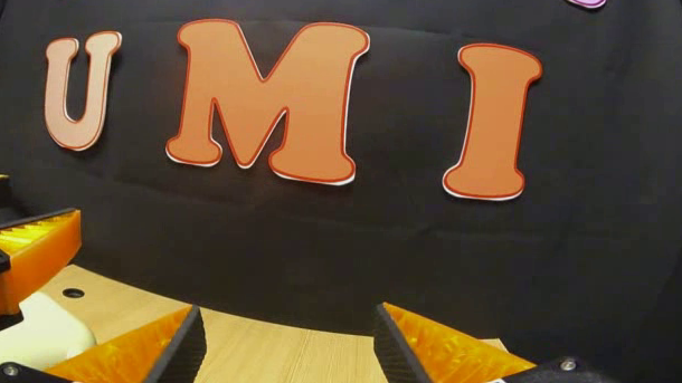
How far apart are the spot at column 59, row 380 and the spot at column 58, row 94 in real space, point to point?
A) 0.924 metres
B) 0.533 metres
A
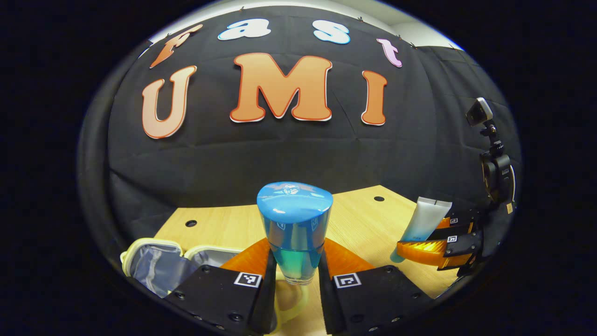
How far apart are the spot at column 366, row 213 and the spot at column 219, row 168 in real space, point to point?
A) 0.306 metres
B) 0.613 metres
B
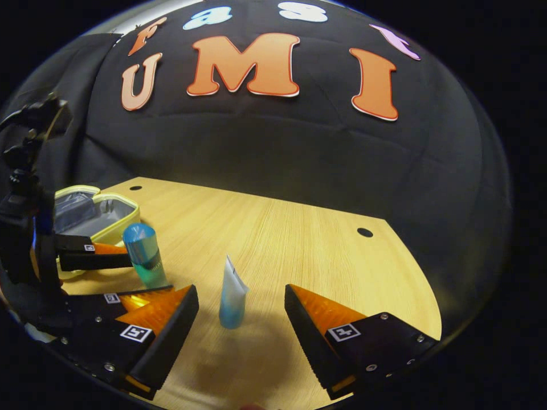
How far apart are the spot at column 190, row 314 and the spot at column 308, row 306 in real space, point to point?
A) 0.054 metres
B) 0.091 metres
B
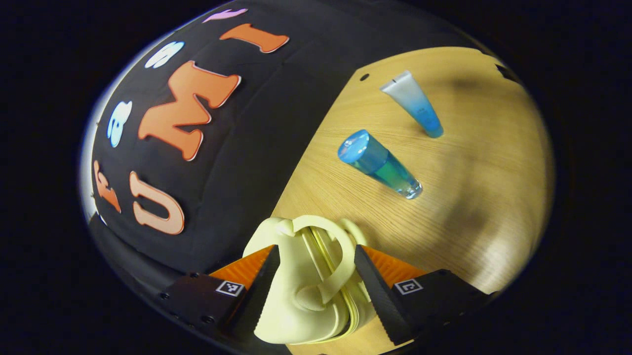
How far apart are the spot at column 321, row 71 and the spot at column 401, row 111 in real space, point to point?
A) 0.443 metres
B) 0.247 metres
A
